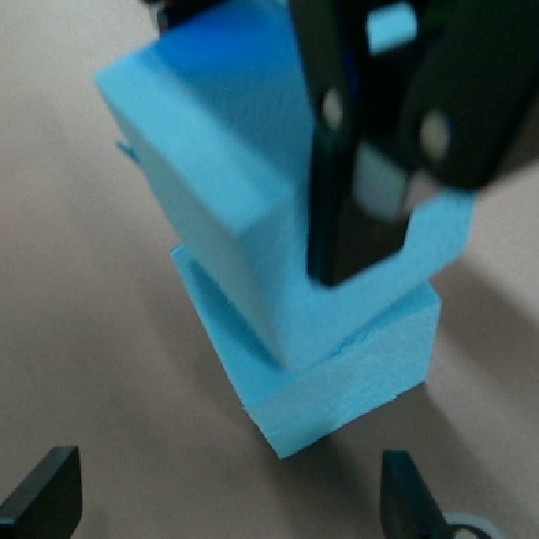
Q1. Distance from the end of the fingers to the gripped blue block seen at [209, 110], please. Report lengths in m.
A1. 0.108 meters.

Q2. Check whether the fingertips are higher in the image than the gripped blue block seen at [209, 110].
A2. No.

